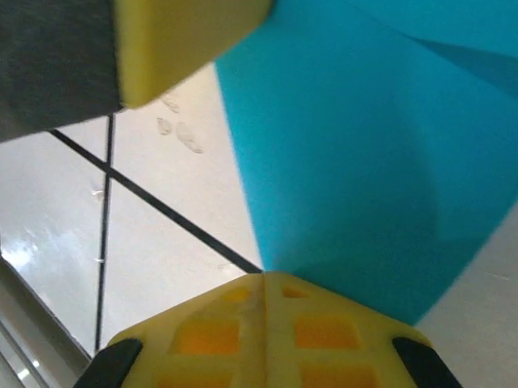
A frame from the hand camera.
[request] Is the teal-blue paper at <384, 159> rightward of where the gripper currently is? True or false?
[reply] True.
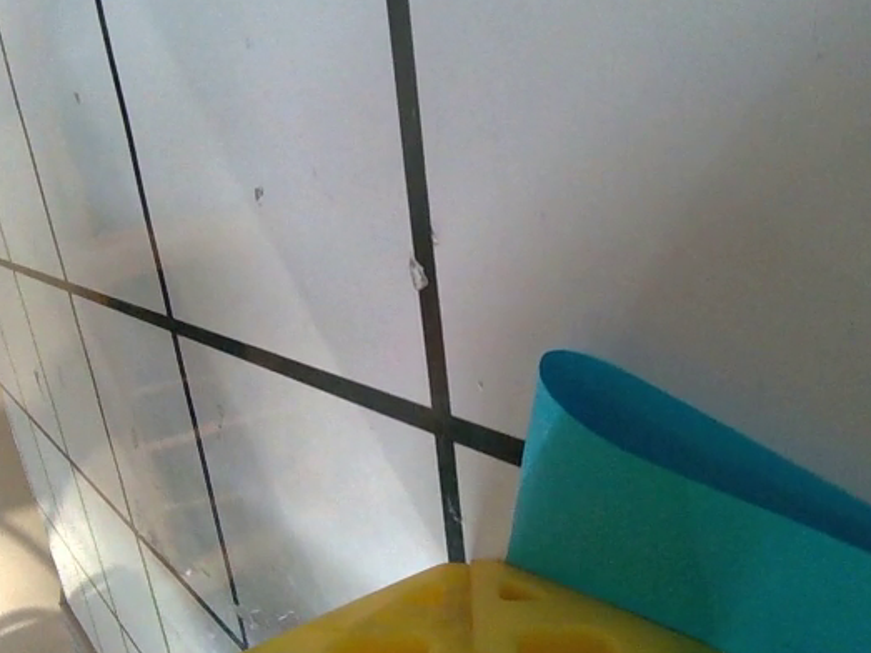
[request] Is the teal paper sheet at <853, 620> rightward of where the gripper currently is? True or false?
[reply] True.
